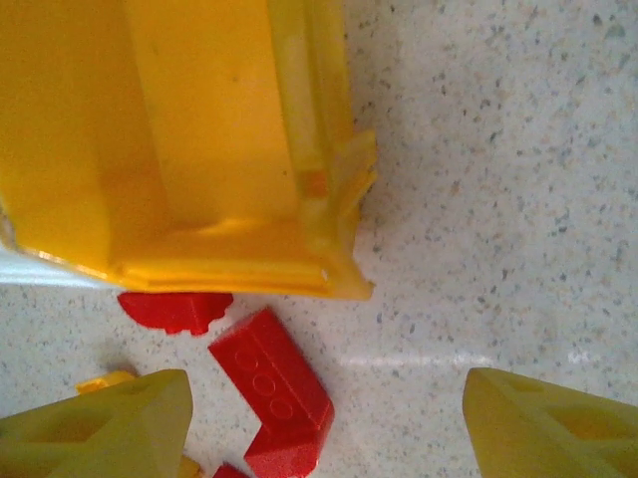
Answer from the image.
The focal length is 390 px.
distance from camera to the spot at pixel (x=398, y=68)? Reply in plain English.
It's 15.1 centimeters away.
The spot at pixel (x=319, y=184) or the spot at pixel (x=225, y=282): which one is nearer the camera? Reply in plain English.
Looks like the spot at pixel (x=319, y=184).
Which is more close to camera, the spot at pixel (x=55, y=88) or the spot at pixel (x=510, y=378)? Reply in plain English.
I'd say the spot at pixel (x=510, y=378).
I'd like the distance from the camera to the spot at pixel (x=272, y=97). Reply in plain English.
16.6 centimeters, roughly.
